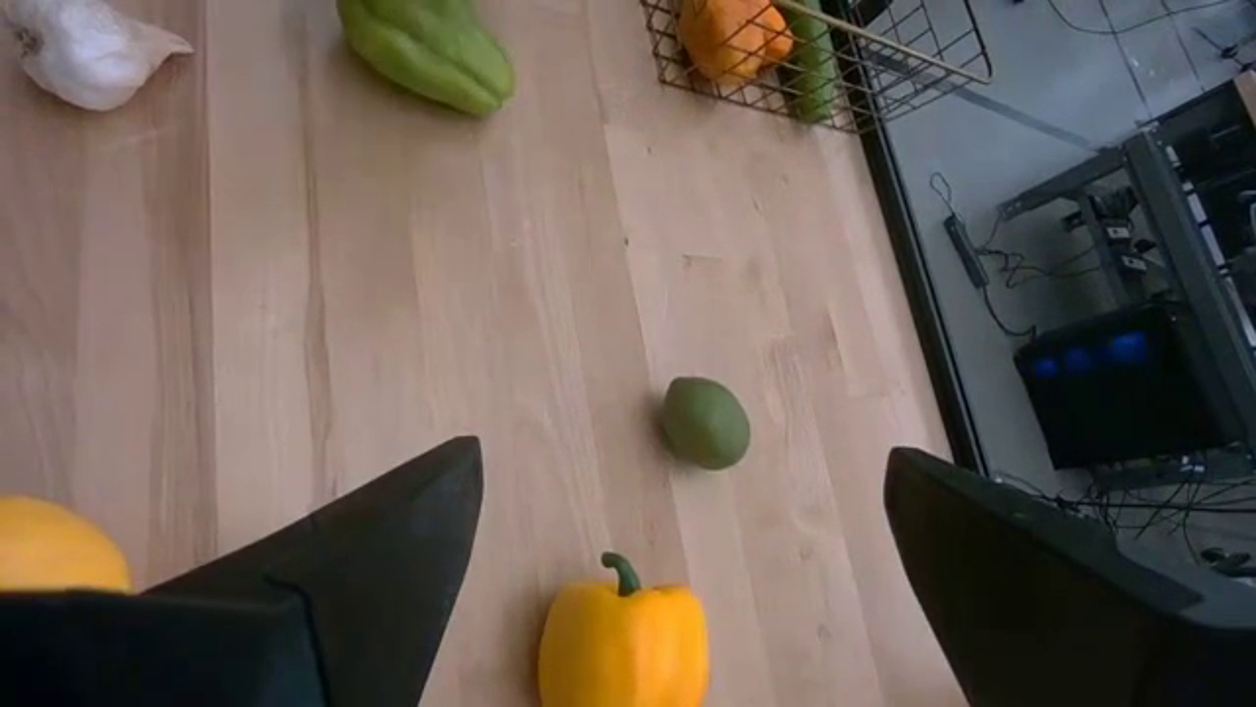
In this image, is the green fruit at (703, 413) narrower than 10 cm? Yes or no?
yes
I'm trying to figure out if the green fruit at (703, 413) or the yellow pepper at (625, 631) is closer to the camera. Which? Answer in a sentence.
Comparing the green fruit at (703, 413) with the yellow pepper at (625, 631), the nearer to the camera is the yellow pepper.
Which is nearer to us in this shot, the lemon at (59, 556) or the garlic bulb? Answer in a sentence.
Looking at the lemon at (59, 556) and the garlic bulb, what sits nearer the lens is the lemon.
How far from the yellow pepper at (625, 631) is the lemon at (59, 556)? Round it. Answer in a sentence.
A string stretched from the lemon at (59, 556) to the yellow pepper at (625, 631) would measure 20 cm.
